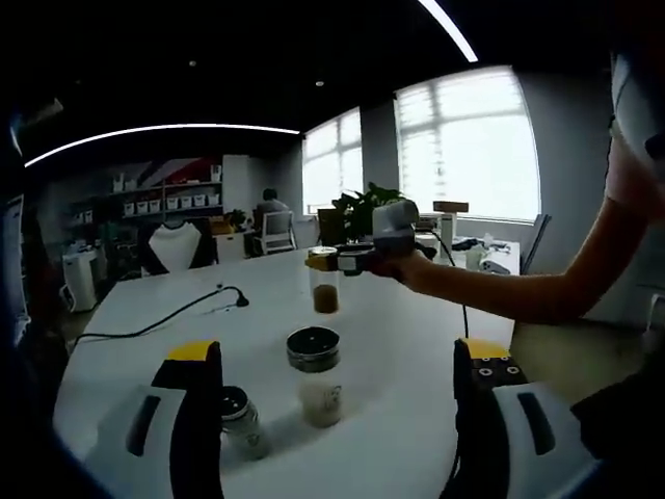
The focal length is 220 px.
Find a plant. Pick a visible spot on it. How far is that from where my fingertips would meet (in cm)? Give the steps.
Where the fingertips would meet: pixel (335, 331), depth ≈ 12.4 cm
Plant: pixel (356, 207), depth ≈ 98.5 cm
Forward = object depth − fingertip depth = 98.5 − 12.4 = 86.1 cm
Right of the fingertips ≈ 8.2 cm
Down from the fingertips ≈ -23.1 cm
Straight-line distance = √(forward² + right² + down²) = √(86.1² + 8.2² + (-23.1)²) = 89.5 cm
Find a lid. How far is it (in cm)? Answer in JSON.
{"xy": [234, 397], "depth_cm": 14.7}
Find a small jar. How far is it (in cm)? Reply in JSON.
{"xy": [313, 347], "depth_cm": 18.8}
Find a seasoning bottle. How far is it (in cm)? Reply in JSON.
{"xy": [324, 281], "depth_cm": 38.9}
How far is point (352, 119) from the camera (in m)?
3.11
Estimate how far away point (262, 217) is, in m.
2.79
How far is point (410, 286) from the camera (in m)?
0.32
